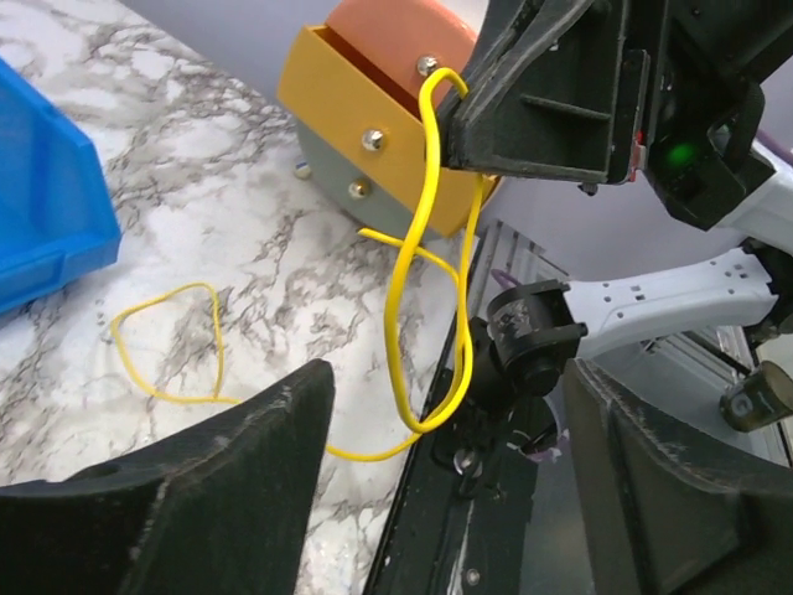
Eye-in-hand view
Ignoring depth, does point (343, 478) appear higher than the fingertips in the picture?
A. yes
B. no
B
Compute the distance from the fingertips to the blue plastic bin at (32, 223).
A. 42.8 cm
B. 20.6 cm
A
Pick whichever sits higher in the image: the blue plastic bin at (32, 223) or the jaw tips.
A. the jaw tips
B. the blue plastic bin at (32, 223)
B
